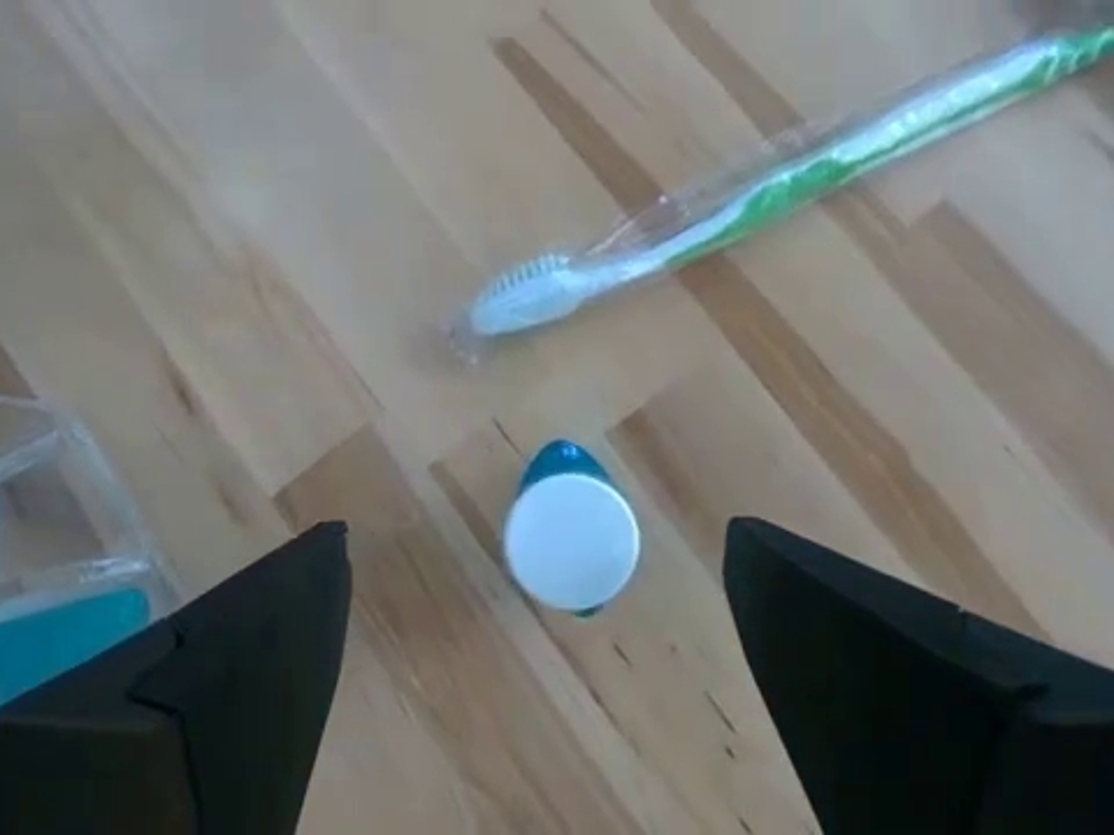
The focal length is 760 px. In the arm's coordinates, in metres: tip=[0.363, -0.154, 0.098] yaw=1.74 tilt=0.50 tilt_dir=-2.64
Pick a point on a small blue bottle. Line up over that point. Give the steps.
Small blue bottle: at (569, 541)
Spot straight below the gripper: (559, 540)
Error right in the image: about 0.001 m
Error up in the image: about 0.001 m
Image right, in the arm's axes = (cos(yaw), sin(yaw)) = (cos(1.74), sin(1.74)) = (-0.168, 0.986)
Image up, in the arm's axes = (-sin(yaw), cos(yaw)) = (-0.986, -0.168)
Move = error right * image right + error up * image up = 0.001 * (-0.168, 0.986) + 0.001 * (-0.986, -0.168) = (-0.001, 0.001) m
Goal = tip + move = (0.363, -0.154) + (-0.001, 0.001) = (0.362, -0.153) m
Distance to move = sqrt((-0.001)^2 + 0.001^2) = 0.001 m
Already lined up (within 0.02 m)? 0.001 < 0.02, so yes
